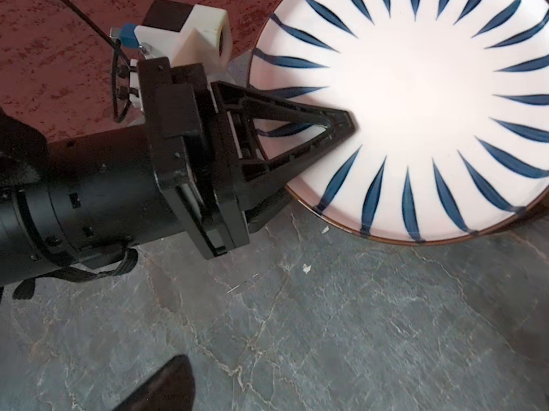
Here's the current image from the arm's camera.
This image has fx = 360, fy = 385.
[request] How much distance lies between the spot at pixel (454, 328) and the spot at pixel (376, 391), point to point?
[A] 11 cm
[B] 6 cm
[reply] B
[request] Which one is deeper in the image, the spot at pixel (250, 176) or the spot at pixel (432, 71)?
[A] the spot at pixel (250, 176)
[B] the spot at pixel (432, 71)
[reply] B
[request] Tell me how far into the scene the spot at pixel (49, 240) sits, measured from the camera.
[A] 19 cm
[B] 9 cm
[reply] A
